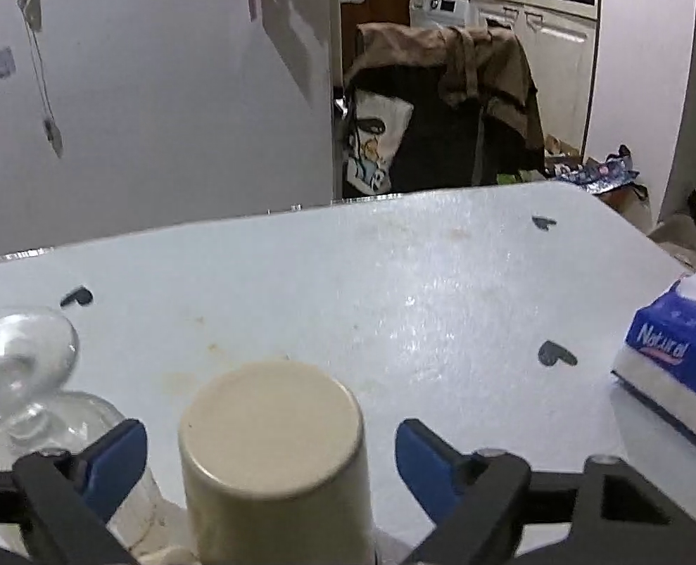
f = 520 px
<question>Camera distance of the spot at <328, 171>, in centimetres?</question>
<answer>111.1 centimetres</answer>
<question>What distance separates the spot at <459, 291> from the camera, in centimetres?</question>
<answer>37.7 centimetres</answer>
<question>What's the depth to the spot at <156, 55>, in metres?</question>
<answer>0.870 metres</answer>
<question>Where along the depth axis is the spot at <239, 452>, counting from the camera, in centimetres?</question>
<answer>13.6 centimetres</answer>
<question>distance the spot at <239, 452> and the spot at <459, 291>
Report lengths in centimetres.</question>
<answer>26.8 centimetres</answer>
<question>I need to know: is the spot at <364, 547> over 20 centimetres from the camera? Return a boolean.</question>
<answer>false</answer>
